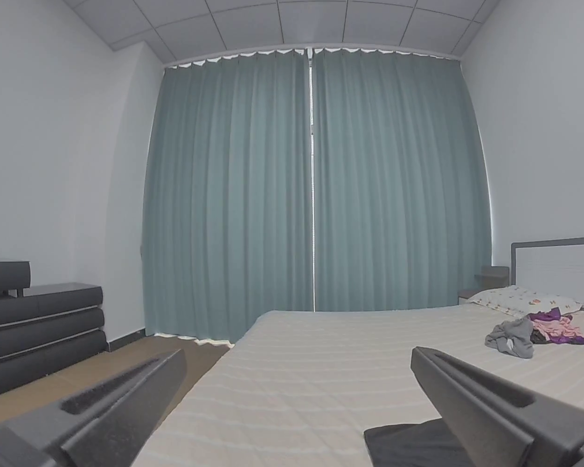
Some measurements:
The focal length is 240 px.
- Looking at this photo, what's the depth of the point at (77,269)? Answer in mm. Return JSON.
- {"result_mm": 1620}
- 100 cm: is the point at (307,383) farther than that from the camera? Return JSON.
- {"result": false}
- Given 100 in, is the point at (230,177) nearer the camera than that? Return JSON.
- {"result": true}
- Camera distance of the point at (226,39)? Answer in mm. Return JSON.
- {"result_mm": 2005}
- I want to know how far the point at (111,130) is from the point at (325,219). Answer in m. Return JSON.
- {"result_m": 2.04}
